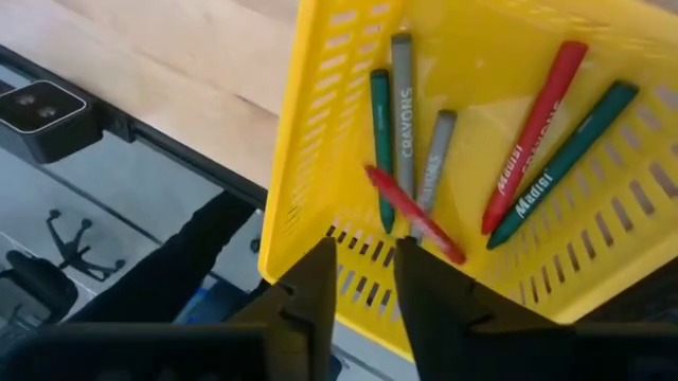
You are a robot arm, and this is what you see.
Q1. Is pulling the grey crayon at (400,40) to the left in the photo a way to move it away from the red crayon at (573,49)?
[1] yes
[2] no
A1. [1]

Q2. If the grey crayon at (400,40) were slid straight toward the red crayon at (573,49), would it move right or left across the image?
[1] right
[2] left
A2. [1]

